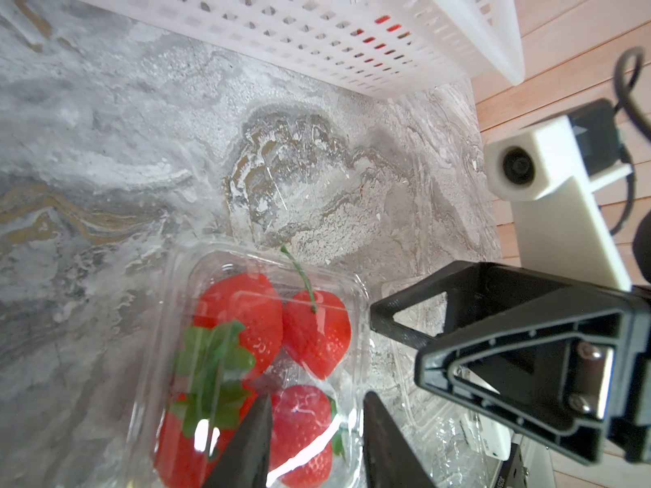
Operator: If you stretched a string from the spot at (562, 338) straight to the spot at (604, 153), how long would it be? Use cm. Return JSON.
Robot: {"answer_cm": 8}
Operator: I'd like the distance from the camera to the spot at (553, 305). Use cm. Return JSON.
Robot: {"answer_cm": 12}
Operator: Assess if the spot at (398, 440) is at a larger distance from the camera than the spot at (354, 14). Return JSON.
Robot: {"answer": false}
Operator: Tell me how far it is between the spot at (398, 440) and the spot at (599, 448). Use cm. Return JSON.
Robot: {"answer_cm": 10}
